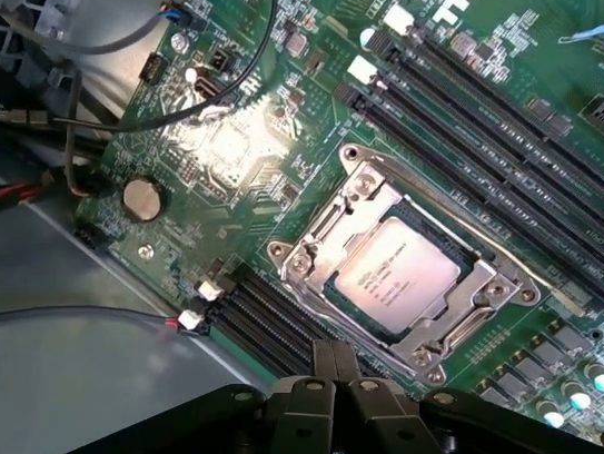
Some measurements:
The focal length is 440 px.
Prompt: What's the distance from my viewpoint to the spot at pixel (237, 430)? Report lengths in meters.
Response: ~0.097 m

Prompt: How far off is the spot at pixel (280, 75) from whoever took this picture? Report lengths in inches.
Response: ~7.2 in

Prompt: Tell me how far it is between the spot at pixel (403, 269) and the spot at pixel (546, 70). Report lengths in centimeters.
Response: ~9.2 cm

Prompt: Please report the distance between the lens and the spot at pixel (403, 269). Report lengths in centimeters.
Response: ~18.4 cm

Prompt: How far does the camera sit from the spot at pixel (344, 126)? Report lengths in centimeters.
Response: ~18.3 cm

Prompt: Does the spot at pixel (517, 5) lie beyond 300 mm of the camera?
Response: no

